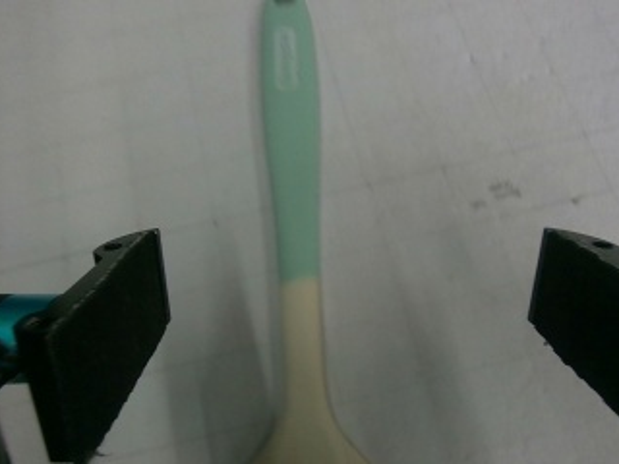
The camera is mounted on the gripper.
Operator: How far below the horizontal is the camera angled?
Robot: approx. 74°
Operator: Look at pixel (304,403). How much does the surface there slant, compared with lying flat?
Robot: approx. 0°
